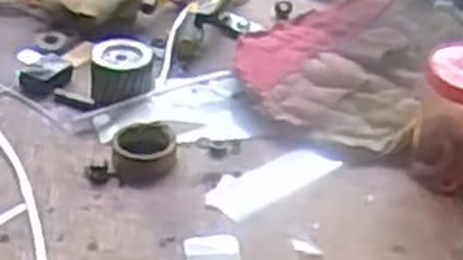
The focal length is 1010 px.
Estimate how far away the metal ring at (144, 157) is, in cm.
66.4
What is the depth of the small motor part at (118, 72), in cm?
73.0
